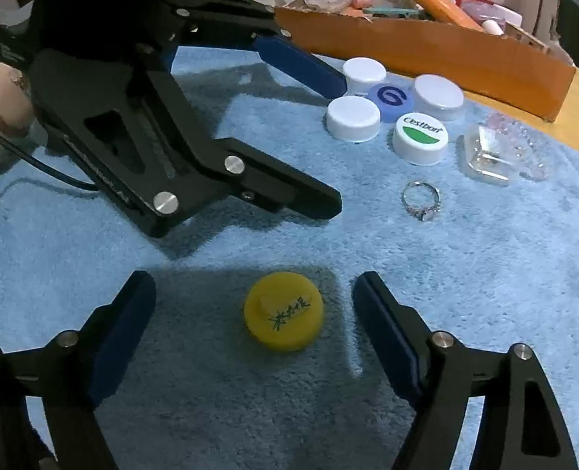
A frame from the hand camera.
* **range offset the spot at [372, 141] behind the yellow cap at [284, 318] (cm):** 6
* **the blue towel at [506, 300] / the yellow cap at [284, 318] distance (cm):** 10
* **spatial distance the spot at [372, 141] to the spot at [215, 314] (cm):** 12
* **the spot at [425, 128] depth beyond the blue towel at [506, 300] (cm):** 4
